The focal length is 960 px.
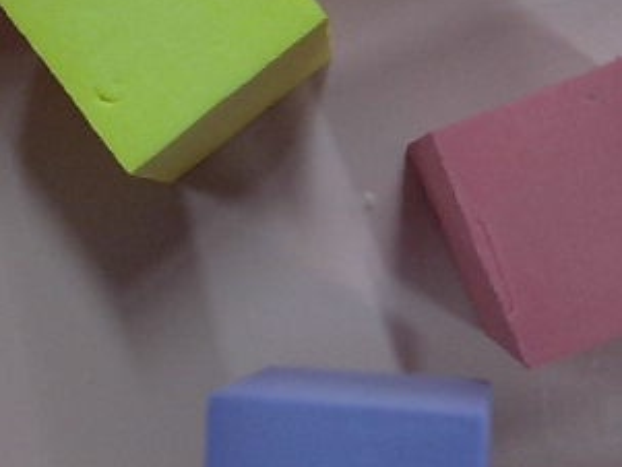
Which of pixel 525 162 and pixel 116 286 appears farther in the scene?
pixel 116 286

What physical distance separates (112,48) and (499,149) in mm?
96

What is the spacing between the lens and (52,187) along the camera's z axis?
0.959 ft

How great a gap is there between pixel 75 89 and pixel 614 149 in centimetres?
12.9

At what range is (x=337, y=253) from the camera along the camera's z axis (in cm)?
29.0

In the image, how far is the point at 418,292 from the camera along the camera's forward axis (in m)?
0.290

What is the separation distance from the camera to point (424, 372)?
0.290m

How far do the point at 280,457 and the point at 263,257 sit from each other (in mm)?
75

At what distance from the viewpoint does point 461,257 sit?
0.268 m

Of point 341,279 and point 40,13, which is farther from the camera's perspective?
point 341,279

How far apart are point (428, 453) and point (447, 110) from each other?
0.106 meters

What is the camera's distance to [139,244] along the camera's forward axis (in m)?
0.292

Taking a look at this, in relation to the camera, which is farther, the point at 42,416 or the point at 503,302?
the point at 42,416

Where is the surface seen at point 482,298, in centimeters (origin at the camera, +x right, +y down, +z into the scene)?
(4.5, 1.7, 25.7)

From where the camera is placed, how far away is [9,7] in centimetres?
23.1

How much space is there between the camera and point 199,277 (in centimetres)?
29.2

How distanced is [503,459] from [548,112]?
114 mm

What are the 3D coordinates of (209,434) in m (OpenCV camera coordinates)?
(-0.025, 0.049, 0.233)

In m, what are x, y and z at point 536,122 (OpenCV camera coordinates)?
(0.052, -0.026, 0.228)

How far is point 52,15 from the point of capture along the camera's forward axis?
0.231 metres
